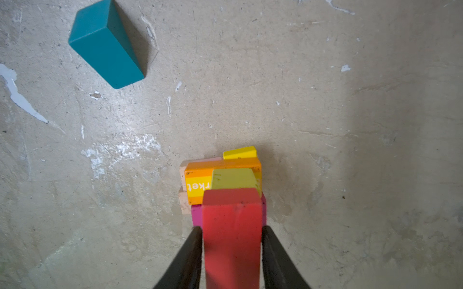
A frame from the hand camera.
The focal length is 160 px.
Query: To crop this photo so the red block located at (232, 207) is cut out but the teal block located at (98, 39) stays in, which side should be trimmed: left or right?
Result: Right
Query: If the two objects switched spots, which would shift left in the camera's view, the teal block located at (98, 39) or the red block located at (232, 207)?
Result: The red block
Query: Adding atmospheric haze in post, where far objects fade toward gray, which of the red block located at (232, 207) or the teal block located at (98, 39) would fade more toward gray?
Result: The teal block
